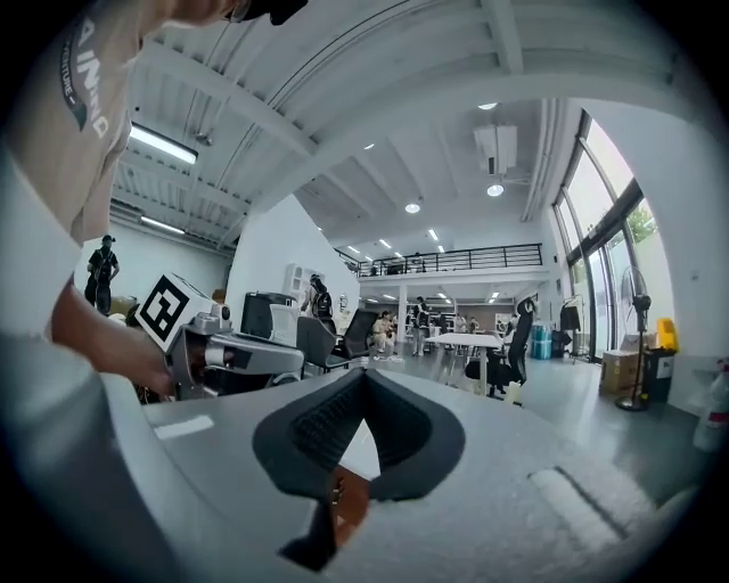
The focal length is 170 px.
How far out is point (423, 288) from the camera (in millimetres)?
6065

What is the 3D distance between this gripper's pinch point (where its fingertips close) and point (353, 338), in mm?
1812

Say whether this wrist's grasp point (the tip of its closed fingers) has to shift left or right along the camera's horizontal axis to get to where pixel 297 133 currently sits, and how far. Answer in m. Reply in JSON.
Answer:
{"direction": "left", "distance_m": 0.614}

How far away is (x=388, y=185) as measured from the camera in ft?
16.879

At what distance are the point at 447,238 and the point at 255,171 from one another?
6.331 metres

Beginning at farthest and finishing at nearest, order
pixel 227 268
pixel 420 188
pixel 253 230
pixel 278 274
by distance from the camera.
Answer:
pixel 420 188 → pixel 227 268 → pixel 278 274 → pixel 253 230

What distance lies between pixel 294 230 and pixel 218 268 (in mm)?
2615

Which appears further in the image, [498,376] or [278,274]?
[278,274]

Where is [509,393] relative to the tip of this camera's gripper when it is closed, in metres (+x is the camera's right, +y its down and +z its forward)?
(0.490, 0.308, 0.315)

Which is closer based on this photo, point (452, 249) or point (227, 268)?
point (227, 268)

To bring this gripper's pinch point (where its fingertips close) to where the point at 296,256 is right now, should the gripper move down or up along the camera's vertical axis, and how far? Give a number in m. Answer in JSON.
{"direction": "up", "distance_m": 0.671}

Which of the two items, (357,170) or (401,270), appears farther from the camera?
(401,270)

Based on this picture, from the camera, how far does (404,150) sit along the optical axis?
383.8 centimetres

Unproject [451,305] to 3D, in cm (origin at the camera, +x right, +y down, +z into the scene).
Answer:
(321.2, 74.3, 603.1)

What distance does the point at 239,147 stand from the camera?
52.69 inches

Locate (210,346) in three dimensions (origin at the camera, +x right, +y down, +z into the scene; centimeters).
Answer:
(-15.9, 6.2, 13.6)

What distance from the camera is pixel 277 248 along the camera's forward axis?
2.978 metres

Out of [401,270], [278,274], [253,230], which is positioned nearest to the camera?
[253,230]

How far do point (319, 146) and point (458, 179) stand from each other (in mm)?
4883

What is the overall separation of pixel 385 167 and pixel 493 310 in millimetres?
6587

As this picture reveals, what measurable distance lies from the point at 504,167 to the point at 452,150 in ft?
4.655

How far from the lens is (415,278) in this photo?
589.5 cm

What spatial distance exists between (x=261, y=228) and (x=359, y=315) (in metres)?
2.233

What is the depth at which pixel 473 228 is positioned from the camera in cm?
533.0

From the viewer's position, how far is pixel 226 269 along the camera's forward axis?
157.95 inches

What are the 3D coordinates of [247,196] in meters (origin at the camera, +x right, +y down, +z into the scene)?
(-1.831, -1.392, 2.201)

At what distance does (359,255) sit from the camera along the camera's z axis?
7659 mm
